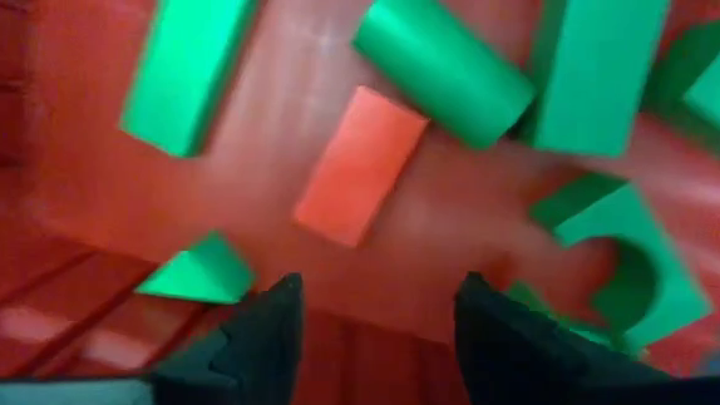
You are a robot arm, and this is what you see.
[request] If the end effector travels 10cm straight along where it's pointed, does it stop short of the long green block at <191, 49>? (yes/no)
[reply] No.
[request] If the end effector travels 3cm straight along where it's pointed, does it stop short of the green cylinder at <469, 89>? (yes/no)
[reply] Yes.
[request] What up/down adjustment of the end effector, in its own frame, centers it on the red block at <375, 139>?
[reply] Up 31mm.
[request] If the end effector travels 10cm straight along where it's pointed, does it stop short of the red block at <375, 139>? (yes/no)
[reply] No.
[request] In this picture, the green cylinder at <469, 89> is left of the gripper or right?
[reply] Right.
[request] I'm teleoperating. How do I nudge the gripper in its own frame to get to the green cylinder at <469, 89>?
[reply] Right 32mm, up 50mm and forward 54mm.
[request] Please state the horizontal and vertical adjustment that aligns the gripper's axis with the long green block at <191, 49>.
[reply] Left 72mm and up 64mm.
